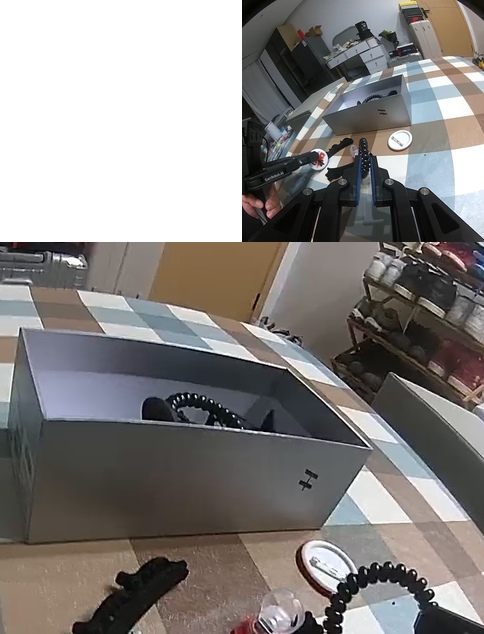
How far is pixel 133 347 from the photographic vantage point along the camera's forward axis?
0.241 meters

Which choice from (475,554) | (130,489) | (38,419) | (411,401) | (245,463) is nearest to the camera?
(38,419)

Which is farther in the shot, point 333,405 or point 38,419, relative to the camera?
point 333,405

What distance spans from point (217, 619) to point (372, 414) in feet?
1.448

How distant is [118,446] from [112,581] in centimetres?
5.9

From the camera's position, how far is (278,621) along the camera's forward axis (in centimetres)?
17.2

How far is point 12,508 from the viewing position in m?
0.177

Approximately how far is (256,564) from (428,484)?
303 mm

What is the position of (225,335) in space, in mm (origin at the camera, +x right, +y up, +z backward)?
(-16, 139, -575)

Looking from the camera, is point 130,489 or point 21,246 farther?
point 21,246

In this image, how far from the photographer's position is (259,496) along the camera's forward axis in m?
0.219

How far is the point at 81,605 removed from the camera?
0.494 ft

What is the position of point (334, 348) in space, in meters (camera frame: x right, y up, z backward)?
(0.506, 0.499, -2.268)

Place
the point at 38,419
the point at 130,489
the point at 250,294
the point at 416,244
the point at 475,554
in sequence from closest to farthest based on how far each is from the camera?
the point at 38,419
the point at 130,489
the point at 475,554
the point at 416,244
the point at 250,294

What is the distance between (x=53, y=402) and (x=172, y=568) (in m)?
0.124

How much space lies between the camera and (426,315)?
161.4 centimetres

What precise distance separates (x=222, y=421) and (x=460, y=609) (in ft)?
0.718

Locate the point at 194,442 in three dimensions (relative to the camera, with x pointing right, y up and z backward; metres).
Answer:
(-0.019, -0.002, -0.177)

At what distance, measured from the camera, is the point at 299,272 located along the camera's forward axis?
2483mm

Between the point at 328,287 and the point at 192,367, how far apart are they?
2254 millimetres

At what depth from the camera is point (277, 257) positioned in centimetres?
247.8

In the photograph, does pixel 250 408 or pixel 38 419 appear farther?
pixel 250 408

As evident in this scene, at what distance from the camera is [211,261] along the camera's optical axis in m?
2.311
